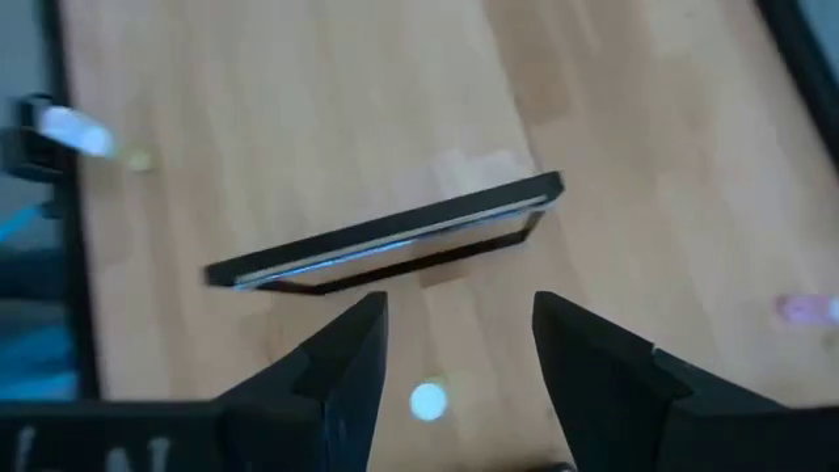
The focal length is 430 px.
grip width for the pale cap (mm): 27
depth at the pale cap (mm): 328
